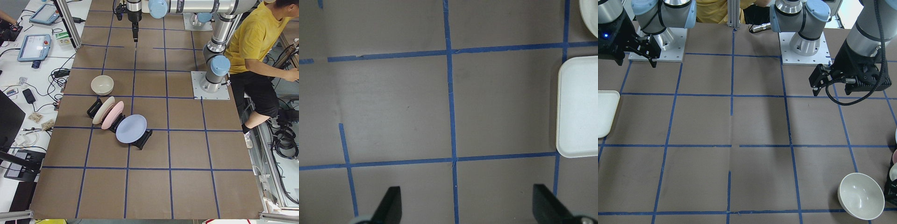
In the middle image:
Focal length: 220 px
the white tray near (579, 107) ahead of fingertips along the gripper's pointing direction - 32.0 cm
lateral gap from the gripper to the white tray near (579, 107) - Right by 27.1 cm
